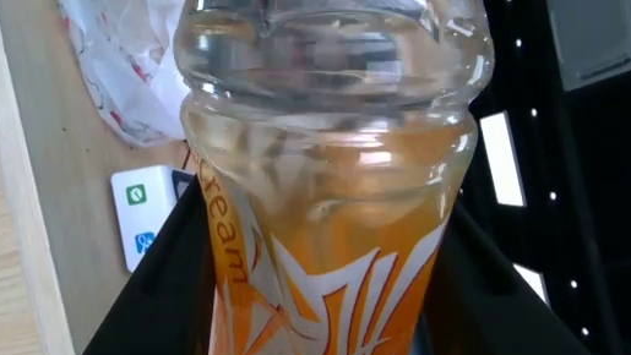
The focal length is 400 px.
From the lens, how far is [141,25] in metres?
0.575

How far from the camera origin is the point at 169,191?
1.177 feet

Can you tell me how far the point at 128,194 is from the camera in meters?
0.347

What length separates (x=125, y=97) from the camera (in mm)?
389

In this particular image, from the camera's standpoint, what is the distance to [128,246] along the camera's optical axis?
1.110 feet

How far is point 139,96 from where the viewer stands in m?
0.405

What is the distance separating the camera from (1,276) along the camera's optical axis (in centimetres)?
22.8

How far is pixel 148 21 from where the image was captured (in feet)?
1.917

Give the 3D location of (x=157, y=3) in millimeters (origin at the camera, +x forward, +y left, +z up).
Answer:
(583, 234, 258)

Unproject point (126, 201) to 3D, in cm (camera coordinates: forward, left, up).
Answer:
(34.5, 16.9, -2.1)

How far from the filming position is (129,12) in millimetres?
560
